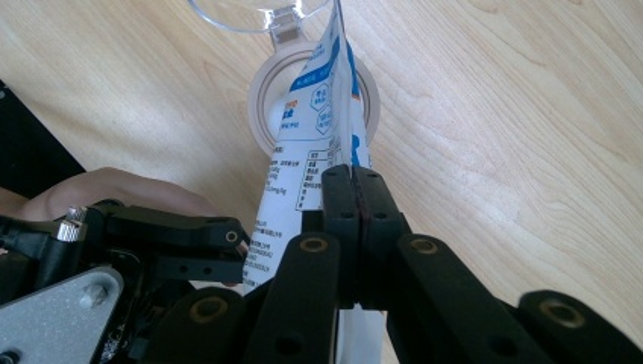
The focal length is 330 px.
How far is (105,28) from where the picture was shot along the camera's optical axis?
28.2 centimetres

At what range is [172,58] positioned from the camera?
284mm

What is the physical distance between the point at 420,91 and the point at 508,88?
80mm

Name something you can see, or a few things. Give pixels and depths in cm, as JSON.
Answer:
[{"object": "jar", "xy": [260, 99], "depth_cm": 19.7}]

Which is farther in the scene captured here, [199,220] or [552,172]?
[552,172]

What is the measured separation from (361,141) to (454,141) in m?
0.184

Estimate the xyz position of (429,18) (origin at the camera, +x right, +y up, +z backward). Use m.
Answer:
(0.096, 0.144, -0.290)

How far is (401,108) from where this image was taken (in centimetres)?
29.0

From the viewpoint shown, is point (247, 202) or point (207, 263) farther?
point (247, 202)

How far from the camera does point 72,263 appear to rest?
0.372ft

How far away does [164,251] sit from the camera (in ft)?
0.464

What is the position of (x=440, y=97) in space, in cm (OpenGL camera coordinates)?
(10.6, 7.4, -29.1)

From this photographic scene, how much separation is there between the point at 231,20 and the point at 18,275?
0.250m

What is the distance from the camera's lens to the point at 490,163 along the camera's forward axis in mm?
294

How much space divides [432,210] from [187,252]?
217 mm

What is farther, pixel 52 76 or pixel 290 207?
pixel 52 76

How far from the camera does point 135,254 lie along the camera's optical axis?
13.4 centimetres

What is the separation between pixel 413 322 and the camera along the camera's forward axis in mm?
65
